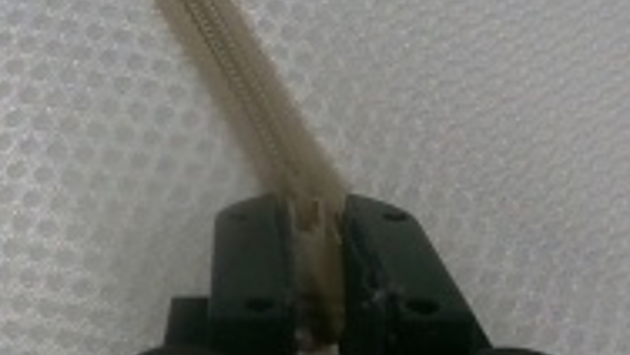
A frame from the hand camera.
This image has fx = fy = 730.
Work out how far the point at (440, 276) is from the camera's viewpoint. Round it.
8 centimeters.
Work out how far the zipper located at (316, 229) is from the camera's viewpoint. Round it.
11 centimeters.
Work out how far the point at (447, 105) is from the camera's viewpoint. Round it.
15 centimeters.
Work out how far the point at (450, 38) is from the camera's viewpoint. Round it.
16 centimeters.
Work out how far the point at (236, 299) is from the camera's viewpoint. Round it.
8 centimeters.
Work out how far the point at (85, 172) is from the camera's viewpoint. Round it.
11 centimeters.
